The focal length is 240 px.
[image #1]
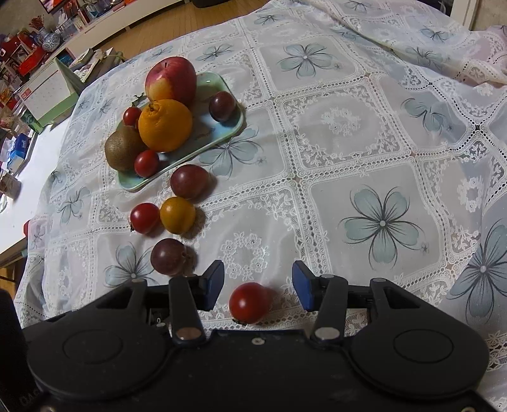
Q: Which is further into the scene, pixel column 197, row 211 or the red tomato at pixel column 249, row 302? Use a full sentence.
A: In this photo, of pixel column 197, row 211 and the red tomato at pixel column 249, row 302, the more distant one is pixel column 197, row 211.
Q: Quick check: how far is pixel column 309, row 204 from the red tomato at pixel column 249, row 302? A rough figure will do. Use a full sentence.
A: Measured in 3D, the distance from pixel column 309, row 204 to the red tomato at pixel column 249, row 302 is 105 millimeters.
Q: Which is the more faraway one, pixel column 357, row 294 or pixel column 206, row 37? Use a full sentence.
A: Out of pixel column 357, row 294 and pixel column 206, row 37, the one further from the camera is pixel column 206, row 37.
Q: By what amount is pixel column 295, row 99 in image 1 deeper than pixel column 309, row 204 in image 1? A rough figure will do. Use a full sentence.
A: The extra depth of pixel column 295, row 99 in image 1 over pixel column 309, row 204 in image 1 is 55 millimeters.
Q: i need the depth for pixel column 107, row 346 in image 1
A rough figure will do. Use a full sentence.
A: The range from the camera to pixel column 107, row 346 in image 1 is 43 millimeters.
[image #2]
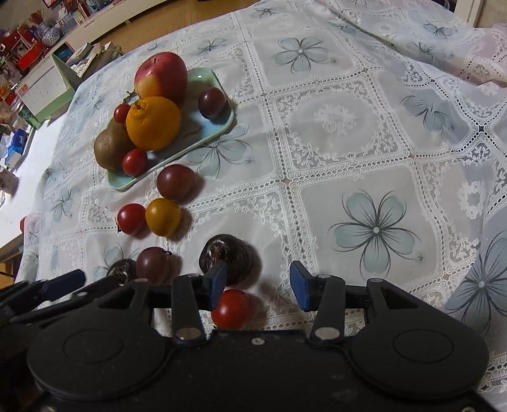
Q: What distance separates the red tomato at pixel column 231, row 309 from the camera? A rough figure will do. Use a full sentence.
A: Looking through the camera, the red tomato at pixel column 231, row 309 is about 166 millimeters away.
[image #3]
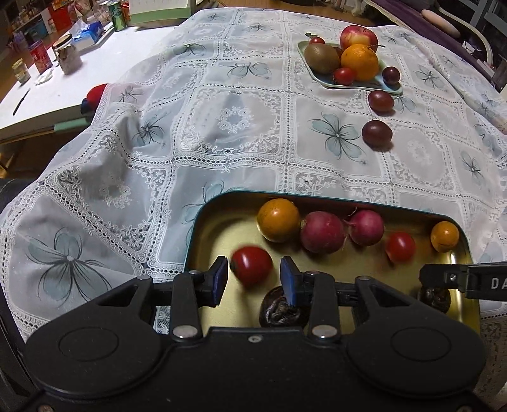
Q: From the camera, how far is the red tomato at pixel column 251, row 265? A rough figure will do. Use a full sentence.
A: The distance from the camera to the red tomato at pixel column 251, row 265 comes out to 179 millimeters.
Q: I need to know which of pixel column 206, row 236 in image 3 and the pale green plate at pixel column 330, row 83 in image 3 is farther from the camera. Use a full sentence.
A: Depth comparison of pixel column 206, row 236 in image 3 and the pale green plate at pixel column 330, row 83 in image 3: the farther is the pale green plate at pixel column 330, row 83 in image 3.
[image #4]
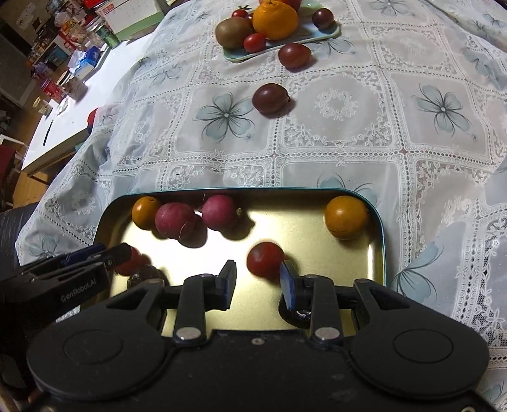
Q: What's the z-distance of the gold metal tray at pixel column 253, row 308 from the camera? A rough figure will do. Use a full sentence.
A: The picture puts the gold metal tray at pixel column 253, row 308 at a depth of 205 millimeters.
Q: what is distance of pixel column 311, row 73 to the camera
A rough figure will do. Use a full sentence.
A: The camera sees pixel column 311, row 73 at a depth of 261 millimeters.
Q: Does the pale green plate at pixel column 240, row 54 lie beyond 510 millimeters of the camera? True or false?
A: False.
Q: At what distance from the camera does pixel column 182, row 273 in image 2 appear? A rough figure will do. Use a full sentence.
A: The picture puts pixel column 182, row 273 in image 2 at a depth of 213 millimeters.
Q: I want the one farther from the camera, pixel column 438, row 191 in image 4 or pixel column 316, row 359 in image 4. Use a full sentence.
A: Seen from the camera, of pixel column 438, row 191 in image 4 and pixel column 316, row 359 in image 4 the further one is pixel column 438, row 191 in image 4.
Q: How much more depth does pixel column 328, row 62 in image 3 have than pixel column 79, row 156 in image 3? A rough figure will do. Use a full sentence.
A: The camera's distance to pixel column 328, row 62 in image 3 is greater than its distance to pixel column 79, row 156 in image 3 by 113 millimeters.
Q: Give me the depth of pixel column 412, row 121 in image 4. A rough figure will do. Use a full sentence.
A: Pixel column 412, row 121 in image 4 is at a depth of 201 millimeters.
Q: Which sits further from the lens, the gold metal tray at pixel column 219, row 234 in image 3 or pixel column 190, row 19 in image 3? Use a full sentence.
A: Of pixel column 190, row 19 in image 3 and the gold metal tray at pixel column 219, row 234 in image 3, the camera is farther from pixel column 190, row 19 in image 3.
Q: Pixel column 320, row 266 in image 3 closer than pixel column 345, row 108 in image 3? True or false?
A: True.
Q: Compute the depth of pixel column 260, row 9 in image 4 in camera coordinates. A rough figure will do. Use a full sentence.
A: The camera sees pixel column 260, row 9 in image 4 at a depth of 253 millimeters.
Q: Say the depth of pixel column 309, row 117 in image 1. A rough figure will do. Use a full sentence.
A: The distance from the camera to pixel column 309, row 117 in image 1 comes out to 257 millimeters.
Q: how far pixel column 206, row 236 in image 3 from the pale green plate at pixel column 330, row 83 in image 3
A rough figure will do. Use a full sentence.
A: The distance of pixel column 206, row 236 in image 3 from the pale green plate at pixel column 330, row 83 in image 3 is about 308 millimeters.
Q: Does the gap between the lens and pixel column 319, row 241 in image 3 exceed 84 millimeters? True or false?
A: True.
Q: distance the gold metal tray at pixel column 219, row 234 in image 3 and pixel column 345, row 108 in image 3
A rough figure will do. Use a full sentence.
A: Going straight from the gold metal tray at pixel column 219, row 234 in image 3 to pixel column 345, row 108 in image 3 covers 261 millimeters.
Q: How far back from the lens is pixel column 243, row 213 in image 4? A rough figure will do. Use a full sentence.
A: Measured from the camera, pixel column 243, row 213 in image 4 is 235 millimeters away.
